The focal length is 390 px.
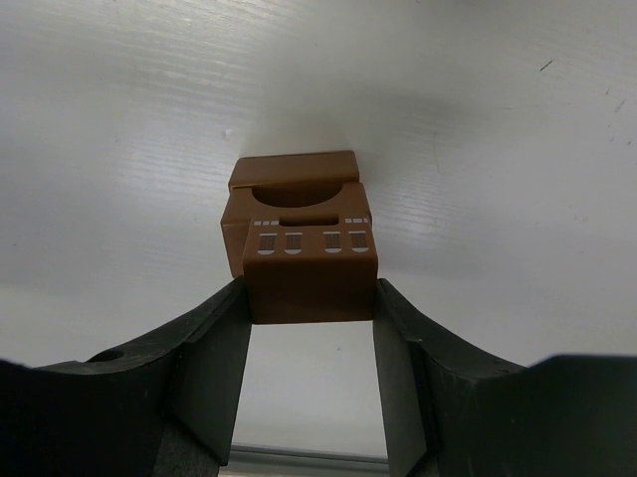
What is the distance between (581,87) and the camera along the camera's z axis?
0.185 m

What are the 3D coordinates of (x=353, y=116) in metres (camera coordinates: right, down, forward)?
(0.013, -0.058, 0.190)

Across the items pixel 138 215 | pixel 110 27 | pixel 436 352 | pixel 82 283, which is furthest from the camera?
pixel 82 283

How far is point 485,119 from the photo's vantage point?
193 millimetres

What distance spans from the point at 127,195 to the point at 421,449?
0.196 meters

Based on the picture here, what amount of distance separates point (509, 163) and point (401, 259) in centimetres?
8.0

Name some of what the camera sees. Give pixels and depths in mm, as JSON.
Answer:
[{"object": "reddish-brown wood block", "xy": [310, 279], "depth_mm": 133}]

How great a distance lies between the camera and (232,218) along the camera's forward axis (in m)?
0.156

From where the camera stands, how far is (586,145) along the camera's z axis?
0.201m

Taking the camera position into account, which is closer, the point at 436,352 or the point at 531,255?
the point at 436,352

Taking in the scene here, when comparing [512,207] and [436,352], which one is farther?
[512,207]

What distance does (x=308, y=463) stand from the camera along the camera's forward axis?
1.174 feet

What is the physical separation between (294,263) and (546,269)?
191 mm

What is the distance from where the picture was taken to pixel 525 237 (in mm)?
232

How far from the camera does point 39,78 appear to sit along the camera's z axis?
17.5 centimetres

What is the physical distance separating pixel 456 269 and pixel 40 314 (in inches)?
10.60

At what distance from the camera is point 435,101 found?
187mm

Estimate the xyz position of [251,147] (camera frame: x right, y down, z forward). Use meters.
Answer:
(-0.038, -0.044, 0.196)
